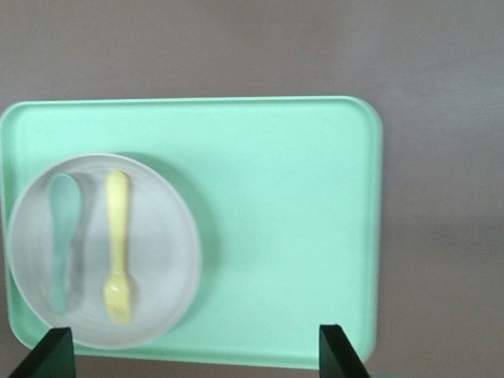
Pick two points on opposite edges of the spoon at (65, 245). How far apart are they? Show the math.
Real size ~ 14.5 cm
Opposite edges: (65, 173), (65, 312)
Apparent size = 312 - 173 = 139 px
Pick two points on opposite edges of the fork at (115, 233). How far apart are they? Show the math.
Real size ~ 15.6 cm
Opposite edges: (115, 170), (117, 322)
Apparent size = sqrt((117 - 115)**2 + (322 - 170)**2) = 152 px
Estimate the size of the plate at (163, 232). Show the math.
Real size ~ 19.6 cm
Opposite edges: (60, 162), (149, 341)
Apparent size = sqrt((149 - 60)**2 + (341 - 162)**2) = 200 px
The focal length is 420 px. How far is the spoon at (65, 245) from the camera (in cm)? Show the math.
Depth = focal length * real size / apparent size = 420 * 14.5 / 139 = 43.8 cm
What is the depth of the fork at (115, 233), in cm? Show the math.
Depth = focal length * real size / apparent size = 420 * 15.6 / 152 = 43.1 cm
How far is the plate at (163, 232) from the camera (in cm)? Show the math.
Depth = focal length * real size / apparent size = 420 * 19.6 / 200 = 41.2 cm
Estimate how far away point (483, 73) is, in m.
0.368
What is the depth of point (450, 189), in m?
0.382
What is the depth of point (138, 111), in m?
0.411
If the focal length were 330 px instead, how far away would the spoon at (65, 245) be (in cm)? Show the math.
Depth = focal length * real size / apparent size = 330 * 14.5 / 139 = 34.4 cm
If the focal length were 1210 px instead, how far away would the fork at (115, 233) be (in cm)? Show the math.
Depth = focal length * real size / apparent size = 1210 * 15.6 / 152 = 124.2 cm
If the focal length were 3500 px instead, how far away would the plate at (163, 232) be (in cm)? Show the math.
Depth = focal length * real size / apparent size = 3500 * 19.6 / 200 = 343.0 cm
